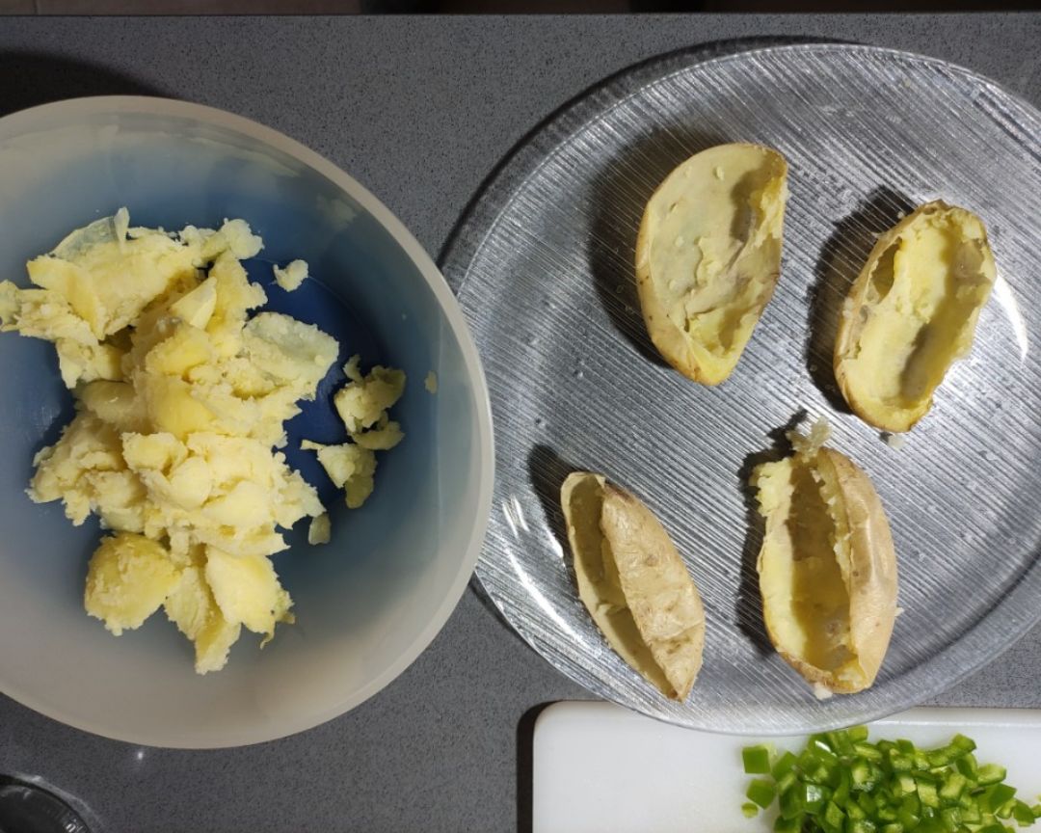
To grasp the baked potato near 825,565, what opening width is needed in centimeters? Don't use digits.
Six centimetres.
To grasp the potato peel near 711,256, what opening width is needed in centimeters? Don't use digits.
Six centimetres.
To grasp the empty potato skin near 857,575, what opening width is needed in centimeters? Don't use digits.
Six centimetres.
